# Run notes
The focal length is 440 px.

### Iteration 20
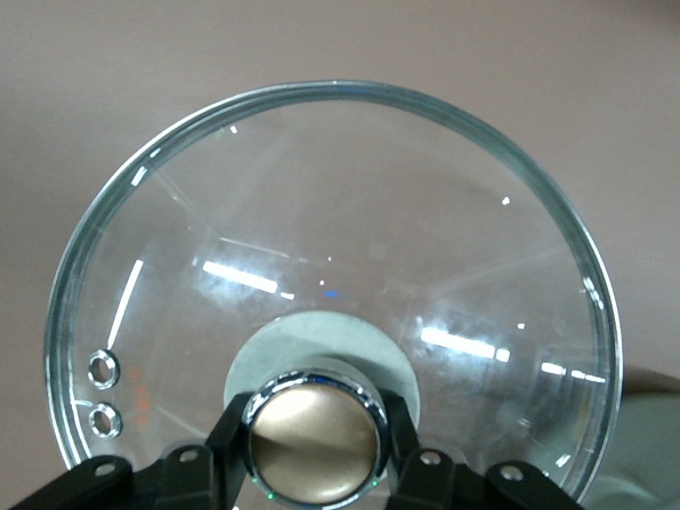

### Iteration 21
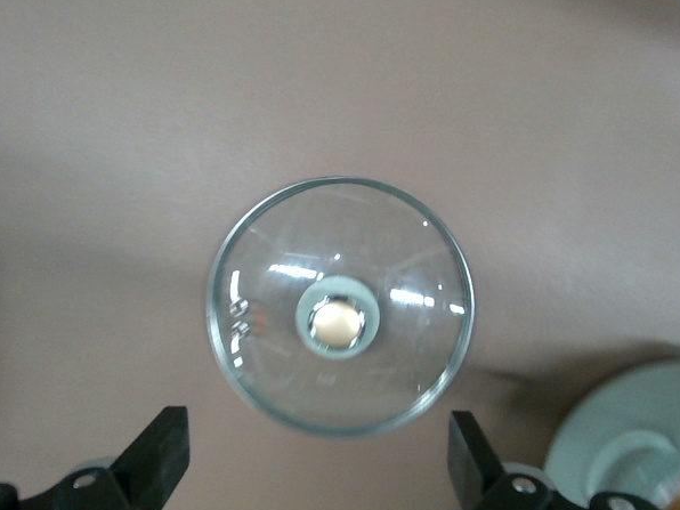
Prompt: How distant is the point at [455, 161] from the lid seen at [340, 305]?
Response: 16.4 cm

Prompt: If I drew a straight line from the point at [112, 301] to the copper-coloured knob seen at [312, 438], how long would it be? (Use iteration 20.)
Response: 11.6 cm

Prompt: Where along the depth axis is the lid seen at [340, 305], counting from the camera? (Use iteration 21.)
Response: 36.6 cm

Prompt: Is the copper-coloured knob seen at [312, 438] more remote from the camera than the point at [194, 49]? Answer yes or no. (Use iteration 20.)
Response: No

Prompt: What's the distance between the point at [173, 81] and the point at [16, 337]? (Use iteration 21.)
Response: 27.7 cm

